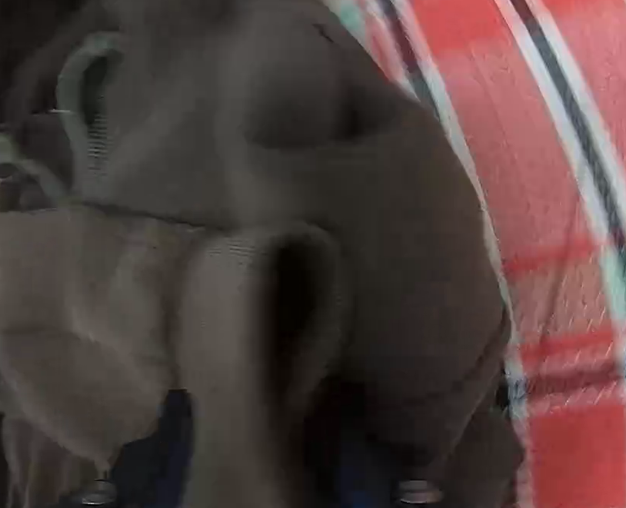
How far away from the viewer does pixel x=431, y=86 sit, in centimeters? 18.8 centimeters
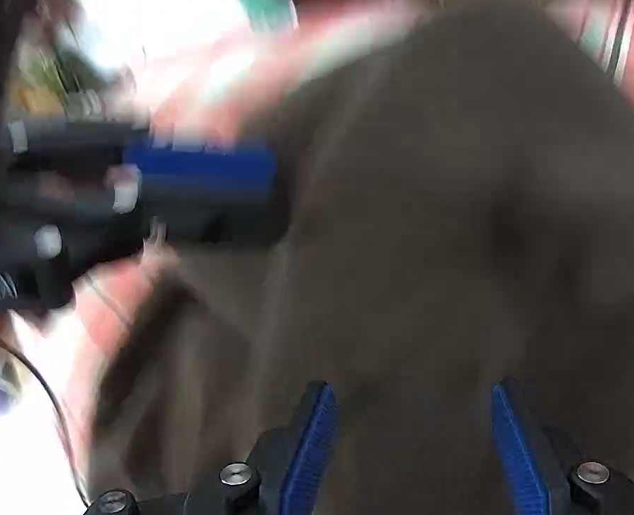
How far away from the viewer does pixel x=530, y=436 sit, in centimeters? 7.7 centimeters
